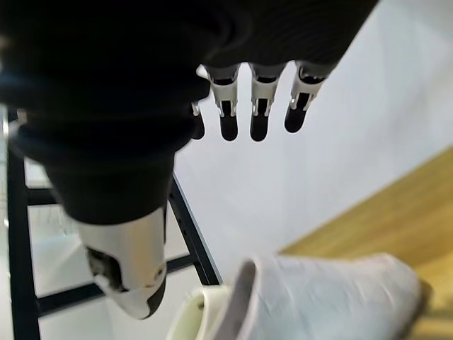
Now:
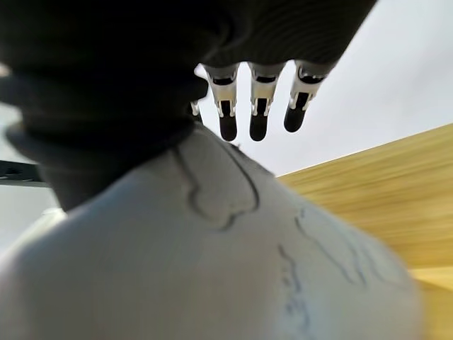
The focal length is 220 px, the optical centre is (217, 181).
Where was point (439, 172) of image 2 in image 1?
[419, 199]
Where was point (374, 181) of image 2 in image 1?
[383, 215]
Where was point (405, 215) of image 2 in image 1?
[412, 231]
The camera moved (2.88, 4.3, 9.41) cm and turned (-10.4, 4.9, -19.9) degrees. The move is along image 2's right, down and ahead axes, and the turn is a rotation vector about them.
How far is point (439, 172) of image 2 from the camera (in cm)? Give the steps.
Same point in image 1: (419, 199)
Lens distortion: small
Without the rotation = (419, 199) rotated by (10.4, -4.9, 19.9) degrees = (373, 219)
Disparity in x = 373 - 439 = -66 px
Pixels from centre = 373 - 217 = 156 px
Depth = (focal length · move right - pixels from centre · move ahead) / disparity = (220 · 2.88 - 156 · 9.41) / (-66) = (633.6 - 1467.96) / (-66) = -834.36 / (-66) = 12.6 cm
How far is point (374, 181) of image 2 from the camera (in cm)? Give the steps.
Same point in image 1: (383, 215)
Lens distortion: small
Without the rotation = (383, 215) rotated by (10.4, -4.9, 19.9) degrees = (338, 221)
Disparity in y = 221 - 181 = 40 px
Pixels from centre = 221 - 181 = 40 px
Depth = (focal length · move down - pixels from centre · move ahead) / disparity = (220 · 4.3 - 40 · 9.41) / 40 = (946 - 376.4) / 40 = 569.6 / 40 = 14.2 cm
